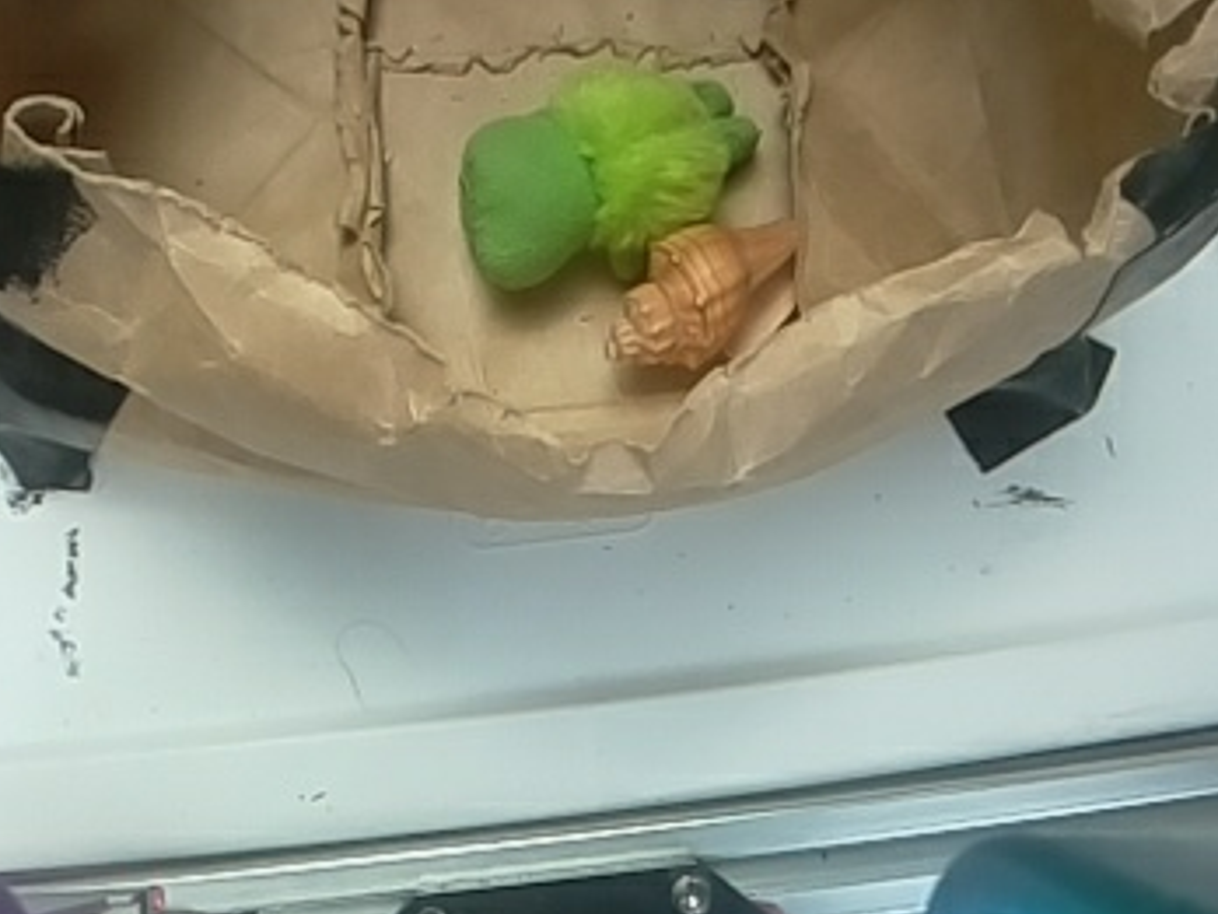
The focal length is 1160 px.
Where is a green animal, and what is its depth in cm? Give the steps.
Pixel: (589, 176)
Edges: (560, 90), (646, 255)
Apparent size = sqrt((646 - 560)**2 + (255 - 90)**2) = 186 px
Actual size ~ 4.2 cm
Depth = focal length * actual size / apparent size = 1160 * 4.2 / 186 = 26.2 cm
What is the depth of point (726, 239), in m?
0.259
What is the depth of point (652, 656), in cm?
27.9
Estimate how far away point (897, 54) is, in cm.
28.7
